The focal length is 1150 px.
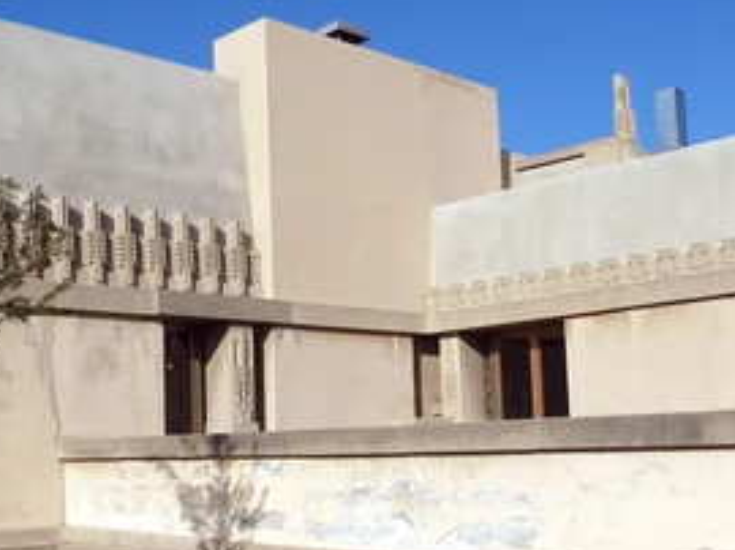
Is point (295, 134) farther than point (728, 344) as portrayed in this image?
Yes

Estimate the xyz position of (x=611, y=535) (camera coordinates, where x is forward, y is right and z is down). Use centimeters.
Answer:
(762, 159, 171)

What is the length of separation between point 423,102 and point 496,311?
411 cm

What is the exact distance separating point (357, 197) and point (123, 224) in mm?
4410

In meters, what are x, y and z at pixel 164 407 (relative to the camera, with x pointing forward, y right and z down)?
(15.44, -2.75, 1.79)

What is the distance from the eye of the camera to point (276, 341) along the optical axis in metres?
16.9

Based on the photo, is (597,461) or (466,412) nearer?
(597,461)

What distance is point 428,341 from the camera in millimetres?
19637

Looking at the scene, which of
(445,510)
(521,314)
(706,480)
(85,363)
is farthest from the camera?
(521,314)

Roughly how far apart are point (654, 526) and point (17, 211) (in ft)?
31.9

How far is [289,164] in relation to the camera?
17.7m

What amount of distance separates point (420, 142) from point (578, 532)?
1264 centimetres

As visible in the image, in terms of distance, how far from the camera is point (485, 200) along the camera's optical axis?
62.9 feet

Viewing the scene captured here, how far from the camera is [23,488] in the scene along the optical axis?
13.5m

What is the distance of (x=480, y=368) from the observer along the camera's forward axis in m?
19.6

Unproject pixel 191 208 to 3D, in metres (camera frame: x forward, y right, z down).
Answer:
(16.56, -2.53, -0.96)

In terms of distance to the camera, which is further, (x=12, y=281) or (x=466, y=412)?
(x=466, y=412)

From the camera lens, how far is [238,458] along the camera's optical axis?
35.6 ft

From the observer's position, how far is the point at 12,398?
44.4ft

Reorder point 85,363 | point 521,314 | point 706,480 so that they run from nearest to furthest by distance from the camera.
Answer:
1. point 706,480
2. point 85,363
3. point 521,314

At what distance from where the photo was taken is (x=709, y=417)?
719 cm

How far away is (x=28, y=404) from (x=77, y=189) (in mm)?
3147

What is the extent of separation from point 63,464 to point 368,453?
5.90 m
